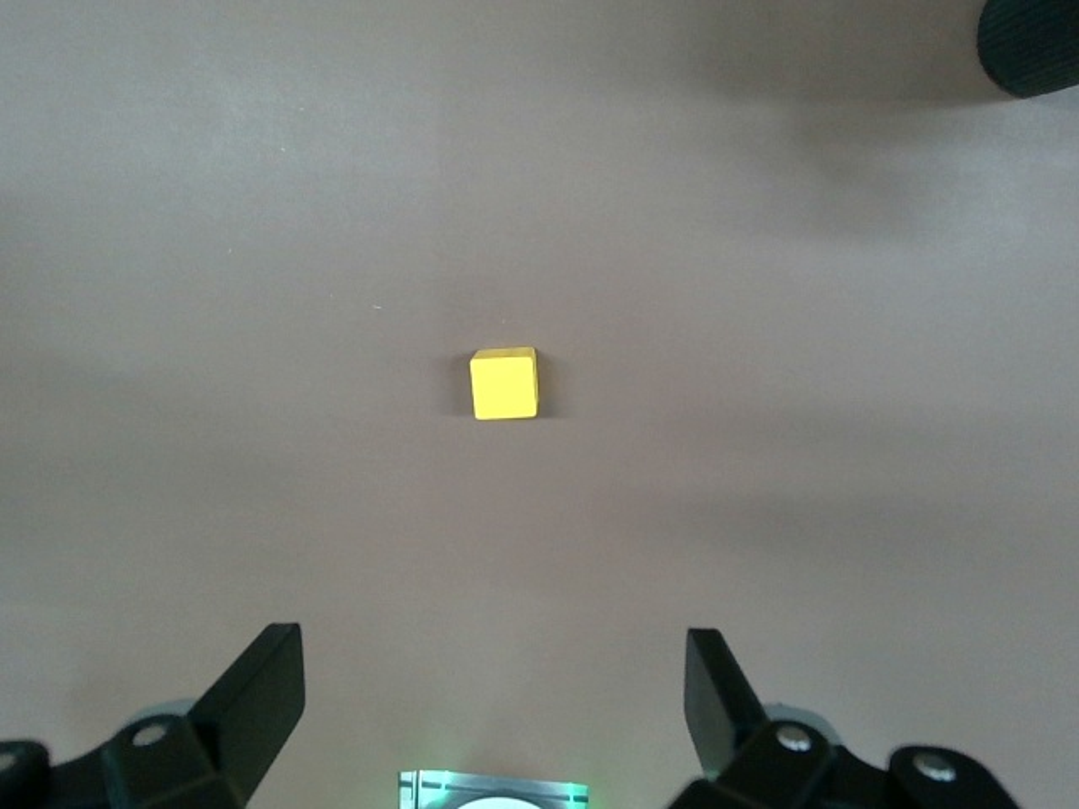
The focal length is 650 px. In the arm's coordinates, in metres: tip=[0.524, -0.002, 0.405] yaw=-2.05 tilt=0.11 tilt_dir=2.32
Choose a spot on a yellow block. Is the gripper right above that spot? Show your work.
Yellow block: at (503, 371)
Going straight down, the gripper lands at: (544, 372)
Gap right in the image ≈ -0.031 m
Gap up in the image ≈ 0.009 m
Image right, in the arm's axes = (cos(yaw), sin(yaw)) = (cos(-2.05), sin(-2.05)) = (-0.461, -0.887)
Image up, in the arm's axes = (-sin(yaw), cos(yaw)) = (0.887, -0.461)
Move = gap right * image right + gap up * image up = -0.031 * (-0.461, -0.887) + 0.009 * (0.887, -0.461) = (0.022, 0.023) m
Goal = tip + move = (0.524, -0.002) + (0.022, 0.023) = (0.546, 0.021) m
Length of the move = sqrt(0.022^2 + 0.023^2) = 0.032 m
Lined up (within 0.02 m)? 0.032 >= 0.02, so no
